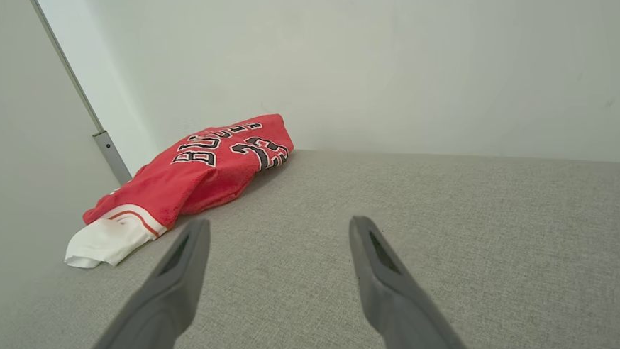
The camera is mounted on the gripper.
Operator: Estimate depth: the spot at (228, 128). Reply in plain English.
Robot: Depth: 504 mm.
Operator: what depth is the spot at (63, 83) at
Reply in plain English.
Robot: I'd estimate 958 mm.
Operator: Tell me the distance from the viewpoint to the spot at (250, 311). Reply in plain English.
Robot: Close to 238 mm.
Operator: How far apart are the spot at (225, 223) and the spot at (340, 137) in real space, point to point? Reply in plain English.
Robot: Estimated: 400 mm.
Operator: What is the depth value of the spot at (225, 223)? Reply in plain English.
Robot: Close to 365 mm.
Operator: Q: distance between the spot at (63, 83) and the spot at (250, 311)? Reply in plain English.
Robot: Close to 1026 mm.
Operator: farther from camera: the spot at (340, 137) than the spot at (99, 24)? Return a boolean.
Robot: false
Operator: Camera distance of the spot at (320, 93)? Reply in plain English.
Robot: Approximately 696 mm.
